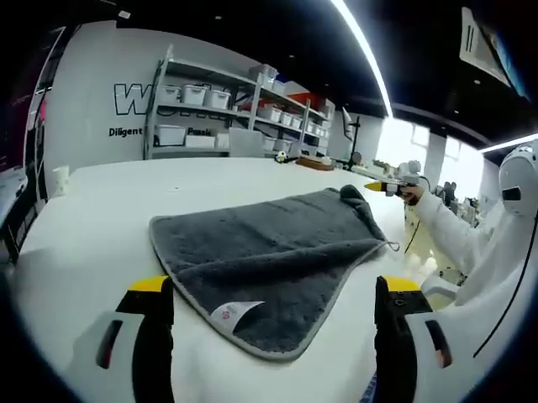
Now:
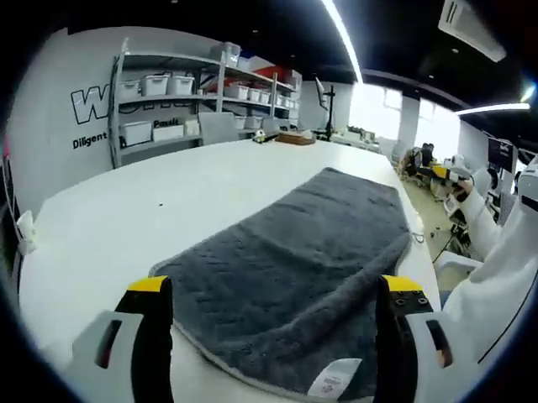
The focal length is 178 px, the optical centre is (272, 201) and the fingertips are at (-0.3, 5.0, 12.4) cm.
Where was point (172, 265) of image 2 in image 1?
[167, 219]
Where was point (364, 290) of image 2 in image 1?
[300, 261]
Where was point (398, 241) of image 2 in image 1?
[360, 241]
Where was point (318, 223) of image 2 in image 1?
[293, 220]
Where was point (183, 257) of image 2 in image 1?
[178, 217]
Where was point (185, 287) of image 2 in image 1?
[170, 231]
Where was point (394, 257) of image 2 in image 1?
[347, 250]
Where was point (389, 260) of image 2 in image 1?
[338, 250]
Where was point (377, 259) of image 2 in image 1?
[324, 246]
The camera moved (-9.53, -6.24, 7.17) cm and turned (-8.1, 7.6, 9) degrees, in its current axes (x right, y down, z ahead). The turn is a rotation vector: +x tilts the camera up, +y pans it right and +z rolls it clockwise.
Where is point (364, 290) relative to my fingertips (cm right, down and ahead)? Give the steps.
Same point in image 1: (300, 261)
Lens distortion: too large to triangulate
Depth ≈ 17.4 cm
Right of the camera ≈ 11.0 cm
Down from the camera ≈ 10.8 cm
From the fingertips = (right, down, depth) - fingertips = (11.0, 10.8, 17.4) - (-0.3, 5.0, 12.4) = (11.3, 5.8, 5.0) cm
Between the fingers? no
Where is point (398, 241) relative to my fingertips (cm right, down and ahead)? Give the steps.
Same point in image 1: (360, 241)
Lens distortion: too large to triangulate
Depth ≈ 25.6 cm
Right of the camera ≈ 22.7 cm
Down from the camera ≈ 7.3 cm
From the fingertips = (right, down, depth) - fingertips = (22.7, 7.3, 25.6) - (-0.3, 5.0, 12.4) = (23.0, 2.3, 13.2) cm
Between the fingers? no
